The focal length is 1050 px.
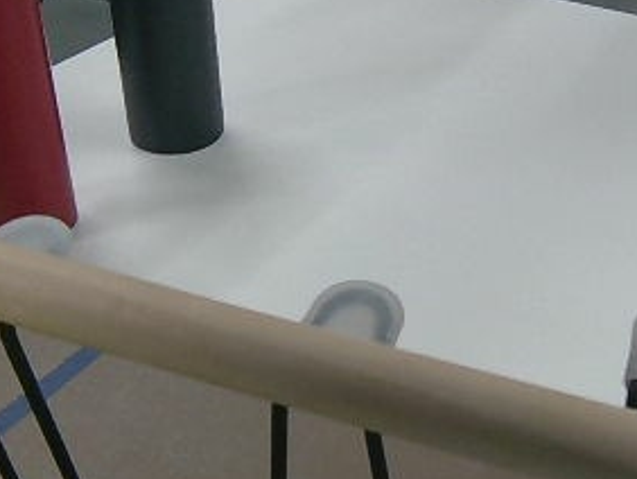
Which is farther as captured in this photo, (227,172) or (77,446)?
(227,172)

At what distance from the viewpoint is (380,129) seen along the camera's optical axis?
0.82 m

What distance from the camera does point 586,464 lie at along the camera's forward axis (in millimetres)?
153

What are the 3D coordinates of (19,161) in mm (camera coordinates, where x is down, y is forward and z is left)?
(-48, 662, 180)

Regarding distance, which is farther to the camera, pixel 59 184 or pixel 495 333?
pixel 59 184

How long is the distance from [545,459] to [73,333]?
8.3cm

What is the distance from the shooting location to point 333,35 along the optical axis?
3.202ft

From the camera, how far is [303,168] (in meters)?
0.77

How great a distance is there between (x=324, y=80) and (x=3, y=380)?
0.51 meters

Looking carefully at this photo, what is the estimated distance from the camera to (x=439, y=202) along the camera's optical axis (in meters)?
0.73

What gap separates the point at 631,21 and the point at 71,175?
1.827 feet

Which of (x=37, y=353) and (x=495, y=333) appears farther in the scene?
(x=495, y=333)

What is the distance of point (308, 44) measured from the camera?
0.96 meters

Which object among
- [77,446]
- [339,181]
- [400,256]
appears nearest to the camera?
[77,446]

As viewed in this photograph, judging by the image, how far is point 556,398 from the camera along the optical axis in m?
0.16

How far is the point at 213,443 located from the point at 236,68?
1.842 ft

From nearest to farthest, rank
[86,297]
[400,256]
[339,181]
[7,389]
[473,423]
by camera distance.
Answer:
[473,423], [86,297], [7,389], [400,256], [339,181]

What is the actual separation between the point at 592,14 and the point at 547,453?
3.029 feet

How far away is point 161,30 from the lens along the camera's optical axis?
740 mm

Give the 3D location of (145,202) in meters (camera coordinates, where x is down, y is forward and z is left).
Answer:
(-0.026, 0.741, 0.118)

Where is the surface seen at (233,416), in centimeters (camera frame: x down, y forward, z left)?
(6.9, 41.5, 3.2)

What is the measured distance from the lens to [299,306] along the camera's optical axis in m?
0.64

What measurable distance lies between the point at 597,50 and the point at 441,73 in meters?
0.15
